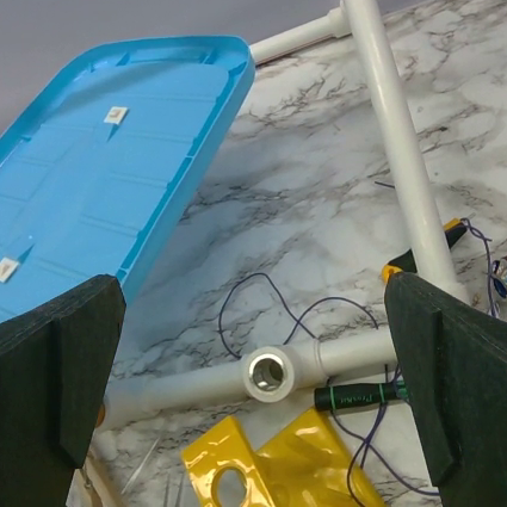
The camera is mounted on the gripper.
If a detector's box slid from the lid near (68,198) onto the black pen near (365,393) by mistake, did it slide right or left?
Right.

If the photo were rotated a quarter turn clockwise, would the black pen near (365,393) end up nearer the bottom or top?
Bottom.

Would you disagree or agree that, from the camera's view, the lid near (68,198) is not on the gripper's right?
Agree.

